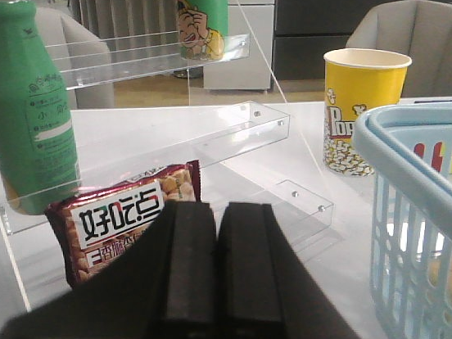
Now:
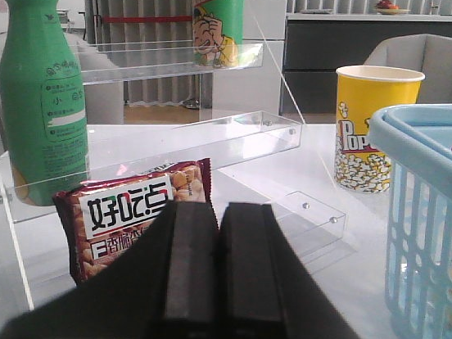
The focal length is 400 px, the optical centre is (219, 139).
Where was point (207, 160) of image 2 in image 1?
[196, 161]
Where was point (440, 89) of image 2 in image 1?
[430, 56]
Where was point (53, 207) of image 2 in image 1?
[46, 217]
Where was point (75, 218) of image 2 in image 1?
[68, 230]
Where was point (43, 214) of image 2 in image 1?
[36, 223]
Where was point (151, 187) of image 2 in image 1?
[142, 194]
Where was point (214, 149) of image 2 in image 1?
[204, 144]
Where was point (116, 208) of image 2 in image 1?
[108, 217]
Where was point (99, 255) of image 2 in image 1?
[94, 262]
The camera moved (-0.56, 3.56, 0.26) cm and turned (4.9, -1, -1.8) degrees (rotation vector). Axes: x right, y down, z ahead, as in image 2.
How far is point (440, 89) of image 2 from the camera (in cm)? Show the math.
In image 1: (430, 56)
Lens distortion: small
Without the rotation = (430, 56) rotated by (-4.9, 1, 1.8) degrees = (438, 97)
Disparity in y = 97 - 89 = 8 px, too small to triangulate
Estimated depth ≈ 162.4 cm
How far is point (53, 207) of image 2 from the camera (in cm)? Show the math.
In image 1: (46, 217)
Lens distortion: small
Without the rotation = (46, 217) rotated by (-4.9, 1, 1.8) degrees = (48, 247)
Disparity in y = 247 - 207 = 40 px
Pixels from centre = 247 - 139 = 108 px
Depth = (focal length · move down - pixels from centre · move ahead) / disparity = (400 · 3.56 - 108 · 0.26) / 40 = (1424 - 28.08) / 40 = 1395.92 / 40 = 34.9 cm
